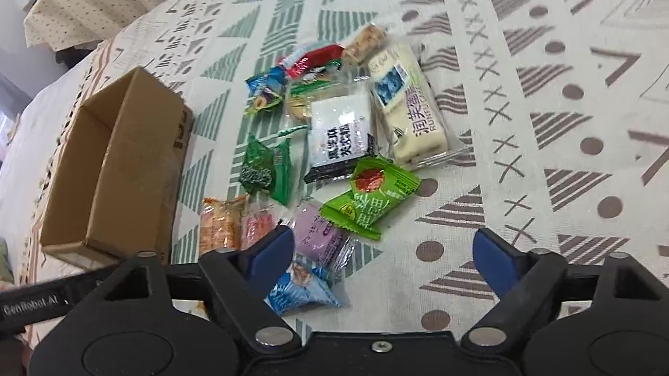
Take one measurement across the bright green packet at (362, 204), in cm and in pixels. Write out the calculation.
True size: about 5.4 cm
Edge pixels: (345, 228), (394, 163)
Size in the image = sqrt((394 - 345)^2 + (228 - 163)^2) = 81 px
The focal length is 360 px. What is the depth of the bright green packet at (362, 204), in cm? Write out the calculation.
Depth = focal length * true size / size in the image = 360 * 5.4 / 81 = 24.0 cm
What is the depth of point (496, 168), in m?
0.23
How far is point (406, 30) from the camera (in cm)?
33.3
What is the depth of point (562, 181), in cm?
21.3
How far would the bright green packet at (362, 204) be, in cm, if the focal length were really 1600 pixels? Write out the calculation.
Depth = focal length * true size / size in the image = 1600 * 5.4 / 81 = 106.7 cm
